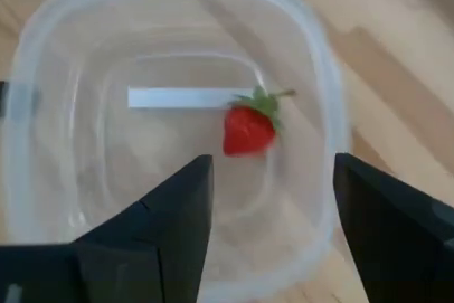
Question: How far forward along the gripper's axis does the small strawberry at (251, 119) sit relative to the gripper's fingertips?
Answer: 9 cm

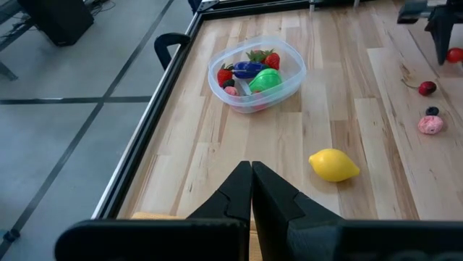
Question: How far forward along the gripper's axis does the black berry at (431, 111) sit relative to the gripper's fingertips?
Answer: 26 cm

